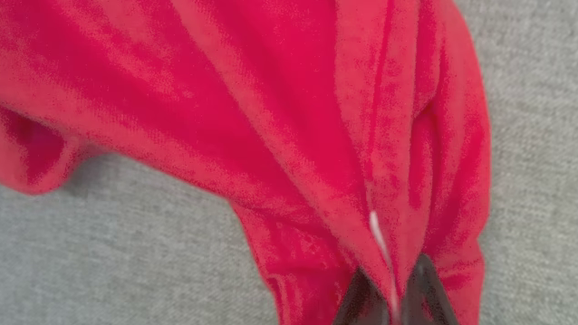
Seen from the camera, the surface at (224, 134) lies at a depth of 10.9 cm.
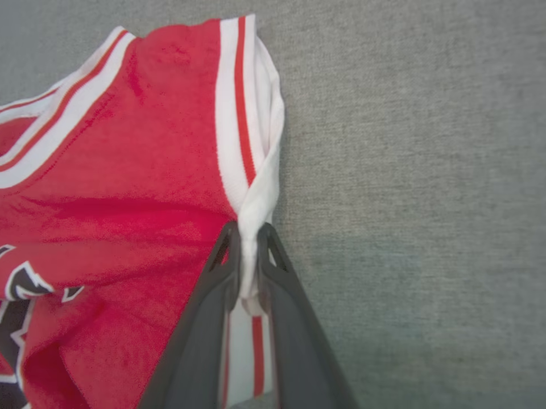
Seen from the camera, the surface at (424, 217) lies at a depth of 11.0 cm.
